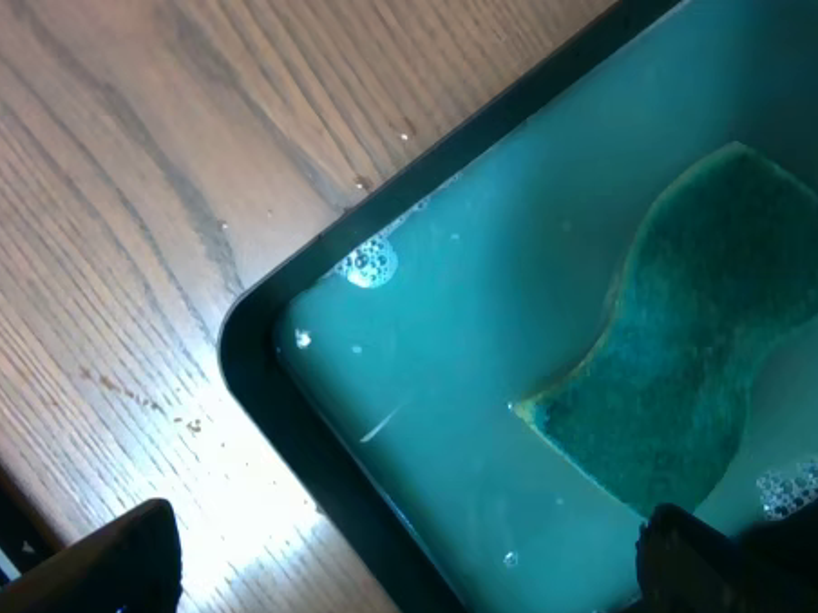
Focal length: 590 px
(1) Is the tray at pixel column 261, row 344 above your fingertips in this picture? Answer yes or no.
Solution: Yes.
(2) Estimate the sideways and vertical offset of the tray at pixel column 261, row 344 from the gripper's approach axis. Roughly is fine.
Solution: Move the gripper 5 cm to the left and 3 cm down.
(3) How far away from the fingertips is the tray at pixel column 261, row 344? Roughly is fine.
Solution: approx 14 cm
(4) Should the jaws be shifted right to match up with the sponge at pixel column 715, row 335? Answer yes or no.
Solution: Yes.
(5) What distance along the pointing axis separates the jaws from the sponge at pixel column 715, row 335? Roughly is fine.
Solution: 10 cm more.
